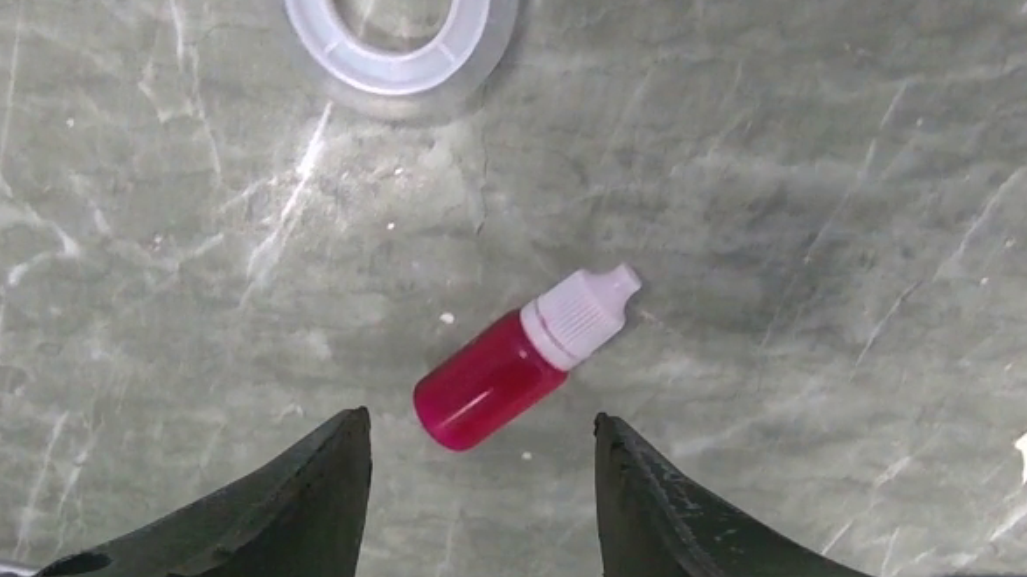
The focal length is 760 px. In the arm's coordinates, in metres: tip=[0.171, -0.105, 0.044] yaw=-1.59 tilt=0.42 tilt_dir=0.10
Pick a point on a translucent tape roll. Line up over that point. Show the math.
Translucent tape roll: pixel (413, 84)
Going straight down, the gripper lands at: (490, 374)
Offset right in the picture ≈ -0.017 m
Offset up in the picture ≈ 0.060 m
Picture right, in the arm's axes = (cos(yaw), sin(yaw)) = (cos(-1.59), sin(-1.59)) = (-0.019, -1.000)
Picture up, in the arm's axes = (-sin(yaw), cos(yaw)) = (1.000, -0.019)
Move = offset right · picture right + offset up · picture up = -0.017 · (-0.019, -1.000) + 0.060 · (1.000, -0.019) = (0.060, 0.016) m
Target = tip + move = (0.171, -0.105) + (0.060, 0.016) = (0.231, -0.089) m
Length of the move = √(0.060² + 0.016²) = 0.062 m
Already lined up (within 0.02 m)? 0.062 ≥ 0.02, so no
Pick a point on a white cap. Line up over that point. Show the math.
White cap: pixel (572, 317)
Going straight down, the gripper lands at: (490, 374)
Offset right in the picture ≈ 0.018 m
Offset up in the picture ≈ 0.014 m
Picture right, in the arm's axes = (cos(yaw), sin(yaw)) = (cos(-1.59), sin(-1.59)) = (-0.019, -1.000)
Picture up, in the arm's axes = (-sin(yaw), cos(yaw)) = (1.000, -0.019)
Move = offset right · picture right + offset up · picture up = 0.018 · (-0.019, -1.000) + 0.014 · (1.000, -0.019) = (0.014, -0.018) m
Target = tip + move = (0.171, -0.105) + (0.014, -0.018) = (0.185, -0.123) m
Length of the move = √(0.014² + (-0.018)²) = 0.023 m
Already lined up (within 0.02 m)? 0.023 ≥ 0.02, so no
